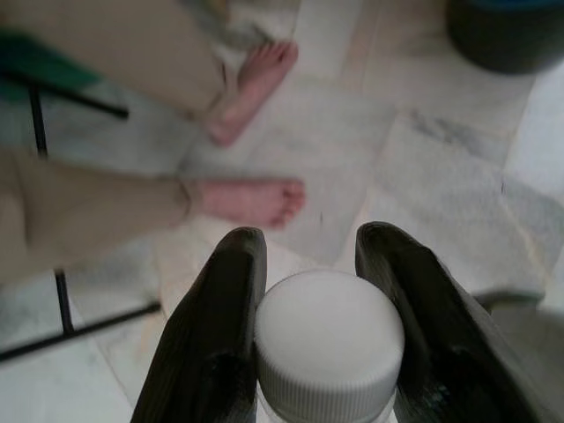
Q: What is the direct line distance between pixel (332, 192) and pixel (282, 81) in mm? Roughly is fine.
A: 239 millimetres
Q: How do the white-capped bottle at (329, 343) and pixel (378, 182) compare, which is closer to the camera?
A: the white-capped bottle at (329, 343)
Q: Let me check the distance from the white-capped bottle at (329, 343) to pixel (397, 371). (in mm) Roughly is fine.
A: 12 millimetres
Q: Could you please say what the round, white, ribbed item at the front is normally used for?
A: Sealing a container
Q: Quick one: depth of pixel (397, 371) in mm? Roughly is fine.
A: 60 millimetres
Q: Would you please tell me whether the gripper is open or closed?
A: Closed around an object
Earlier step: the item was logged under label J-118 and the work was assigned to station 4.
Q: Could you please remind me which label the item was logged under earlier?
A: J-118
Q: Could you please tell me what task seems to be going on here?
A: Holding a white-capped bottle
